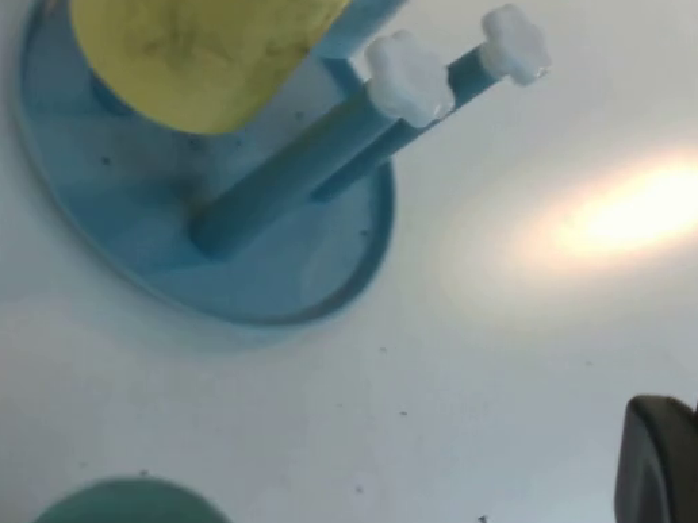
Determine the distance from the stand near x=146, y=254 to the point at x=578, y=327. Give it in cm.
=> 29.5 cm
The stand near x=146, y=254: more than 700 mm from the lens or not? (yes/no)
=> no
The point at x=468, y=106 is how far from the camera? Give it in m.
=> 0.522 m
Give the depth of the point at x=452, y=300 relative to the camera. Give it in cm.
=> 45.2 cm
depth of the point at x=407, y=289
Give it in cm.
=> 43.2 cm
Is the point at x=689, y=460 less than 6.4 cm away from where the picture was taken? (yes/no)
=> no
